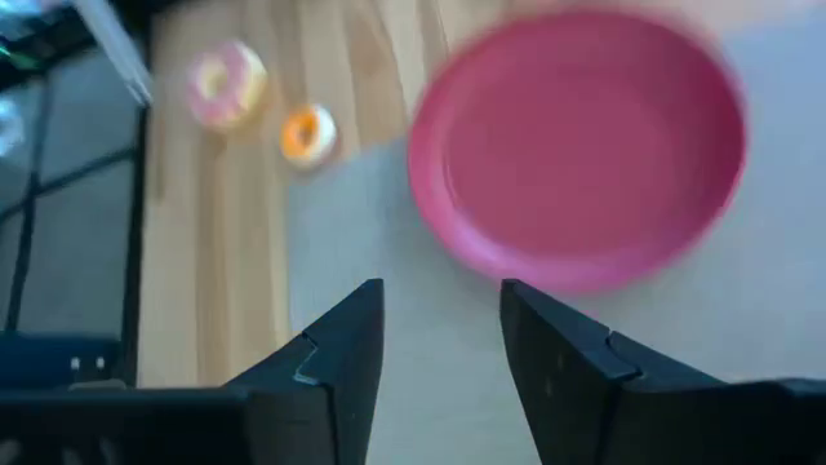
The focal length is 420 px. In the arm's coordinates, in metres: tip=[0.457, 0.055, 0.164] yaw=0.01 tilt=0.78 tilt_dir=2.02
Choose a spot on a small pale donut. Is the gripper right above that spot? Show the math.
Small pale donut: pixel (227, 72)
Spot straight below the gripper: (533, 344)
Gap right in the image ≈ -0.238 m
Gap up in the image ≈ 0.237 m
Image right, in the arm's axes = (cos(yaw), sin(yaw)) = (cos(0.01), sin(0.01)) = (1.000, 0.010)
Image up, in the arm's axes = (-sin(yaw), cos(yaw)) = (-0.010, 1.000)
Move = gap right × image right + gap up × image up = -0.238 × (1.000, 0.010) + 0.237 × (-0.010, 1.000) = (-0.240, 0.235) m
Goal = tip + move = (0.457, 0.055) + (-0.240, 0.235) = (0.217, 0.290) m
Distance to move = √((-0.240)² + 0.235²) = 0.336 m
Lined up (within 0.02 m)? 0.336 ≥ 0.02, so no
